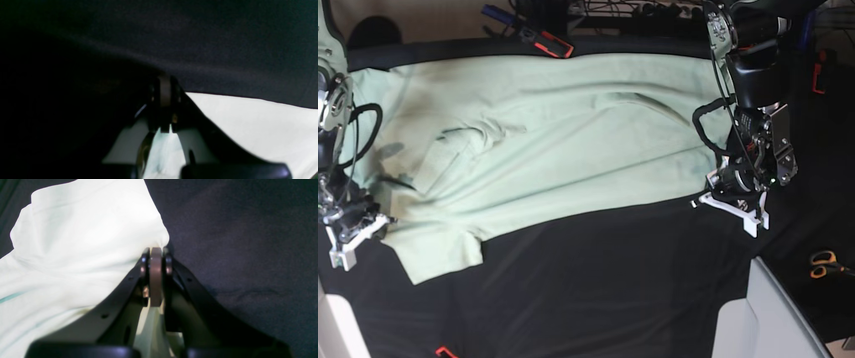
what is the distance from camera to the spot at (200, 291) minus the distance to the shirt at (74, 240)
-75 mm

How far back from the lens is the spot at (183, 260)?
146 mm

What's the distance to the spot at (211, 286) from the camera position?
142 mm

